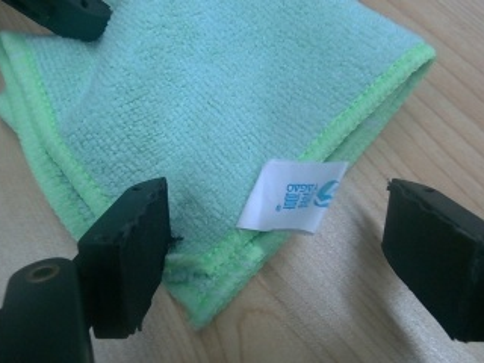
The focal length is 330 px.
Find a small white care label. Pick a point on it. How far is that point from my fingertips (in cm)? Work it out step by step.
Where the fingertips would meet: pixel (274, 206), depth ≈ 11.2 cm
Small white care label: pixel (297, 185), depth ≈ 9.1 cm
Forward = object depth - fingertip depth = 9.1 - 11.2 = -2.1 cm
Right of the fingertips ≈ 0.5 cm
Down from the fingertips ≈ -0.7 cm
Total distance = √(forward² + right² + down²) = √((-2.1)² + 0.5² + (-0.7)²) = 2.3 cm
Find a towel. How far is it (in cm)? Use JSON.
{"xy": [217, 86], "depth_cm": 10.8}
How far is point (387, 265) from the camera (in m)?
0.108
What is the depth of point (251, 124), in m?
0.102
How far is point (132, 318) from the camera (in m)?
0.067
